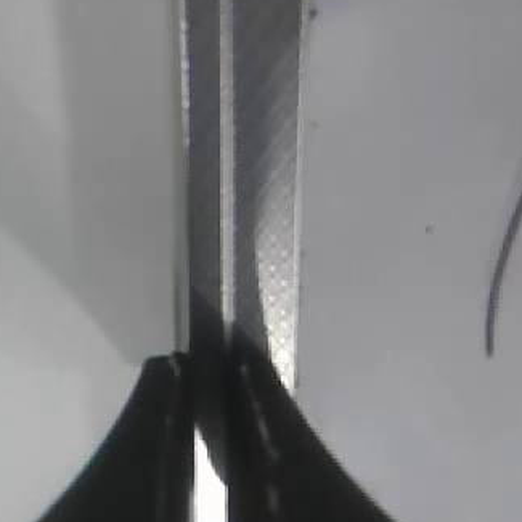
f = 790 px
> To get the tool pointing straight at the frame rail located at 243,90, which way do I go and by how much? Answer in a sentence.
Aiming the tool tip at the frame rail located at 243,90 without moving forward requires 0.4 cm to the right and 5.3 cm up.
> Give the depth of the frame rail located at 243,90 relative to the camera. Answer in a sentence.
Along the camera's viewing axis, the frame rail located at 243,90 is 10.3 cm out.
